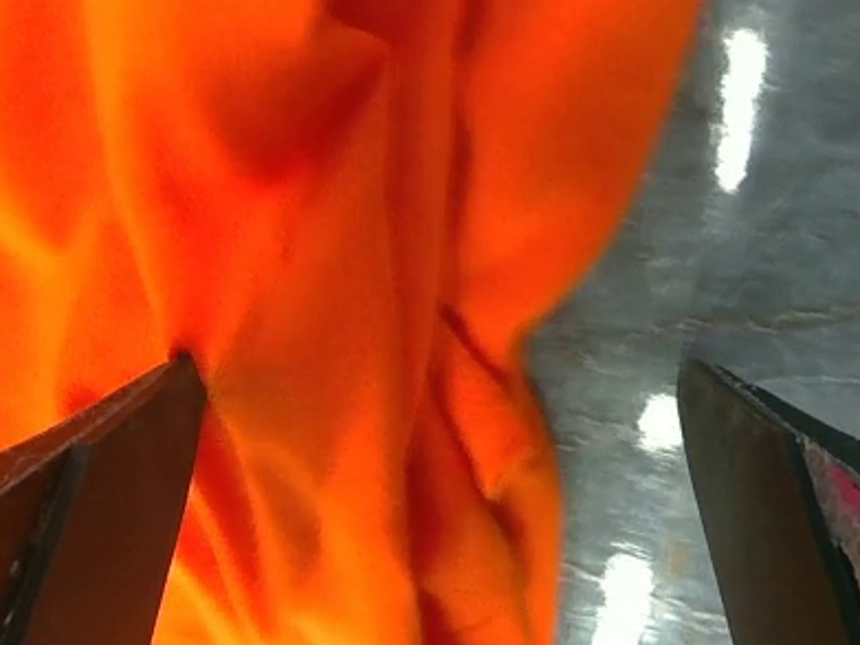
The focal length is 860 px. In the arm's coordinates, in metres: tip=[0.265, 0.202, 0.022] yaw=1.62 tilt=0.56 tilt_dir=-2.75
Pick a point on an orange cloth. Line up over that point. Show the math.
Orange cloth: pixel (269, 62)
Spot straight below the gripper: (437, 382)
Offset right in the picture: about -0.021 m
Offset up in the picture: about 0.056 m
Picture right, in the arm's axes = (cos(yaw), sin(yaw)) = (cos(1.62), sin(1.62)) = (-0.049, 0.999)
Picture up, in the arm's axes = (-sin(yaw), cos(yaw)) = (-0.999, -0.049)
Move = offset right * picture right + offset up * picture up = -0.021 * (-0.049, 0.999) + 0.056 * (-0.999, -0.049) = (-0.055, -0.024) m
Target = tip + move = (0.265, 0.202) + (-0.055, -0.024) = (0.210, 0.178) m
Distance to move = sqrt((-0.055)^2 + (-0.024)^2) = 0.060 m
Already lined up (within 0.02 m)? 0.060 >= 0.02, so no
